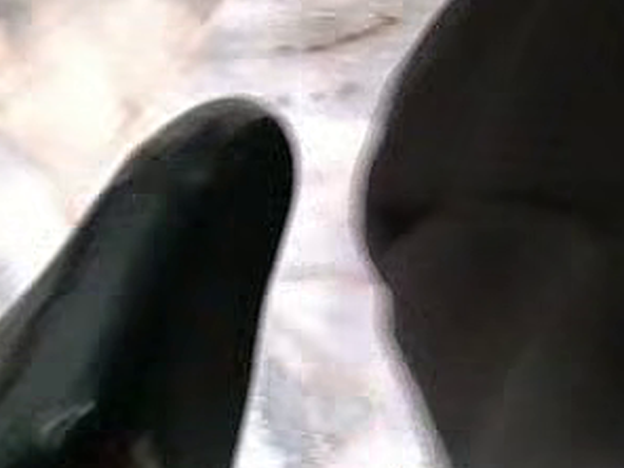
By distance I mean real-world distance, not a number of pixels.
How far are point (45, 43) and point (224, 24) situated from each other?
0.16m

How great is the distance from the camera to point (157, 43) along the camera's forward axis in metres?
0.76

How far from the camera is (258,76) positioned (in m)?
0.74

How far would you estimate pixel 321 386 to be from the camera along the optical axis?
26.02 inches

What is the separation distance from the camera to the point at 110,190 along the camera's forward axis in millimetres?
80

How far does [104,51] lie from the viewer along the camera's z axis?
772mm

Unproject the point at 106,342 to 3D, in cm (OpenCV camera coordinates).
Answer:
(-1.6, 0.9, 7.1)

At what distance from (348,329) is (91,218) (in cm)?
59.7

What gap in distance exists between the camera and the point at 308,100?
724 mm

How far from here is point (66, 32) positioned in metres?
0.79

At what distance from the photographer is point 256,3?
75.8cm

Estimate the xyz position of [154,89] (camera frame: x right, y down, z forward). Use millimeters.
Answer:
(-132, -124, 752)

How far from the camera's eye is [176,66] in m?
0.75

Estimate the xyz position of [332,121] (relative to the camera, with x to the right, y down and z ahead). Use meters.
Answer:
(0.018, -0.094, 0.715)
